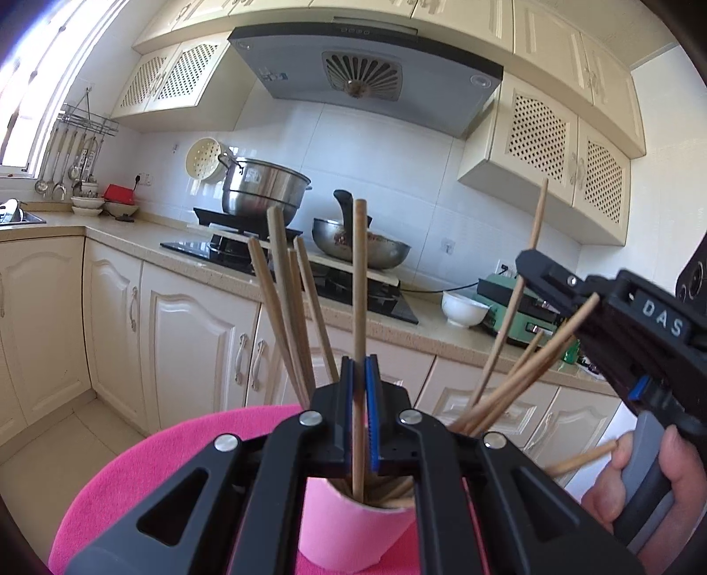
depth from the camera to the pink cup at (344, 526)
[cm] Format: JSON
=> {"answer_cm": 11}
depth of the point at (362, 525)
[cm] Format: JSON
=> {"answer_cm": 11}
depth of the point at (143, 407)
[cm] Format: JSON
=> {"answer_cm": 70}
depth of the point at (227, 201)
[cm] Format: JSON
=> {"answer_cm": 76}
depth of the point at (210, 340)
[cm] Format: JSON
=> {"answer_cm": 61}
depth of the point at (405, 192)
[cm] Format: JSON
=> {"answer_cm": 106}
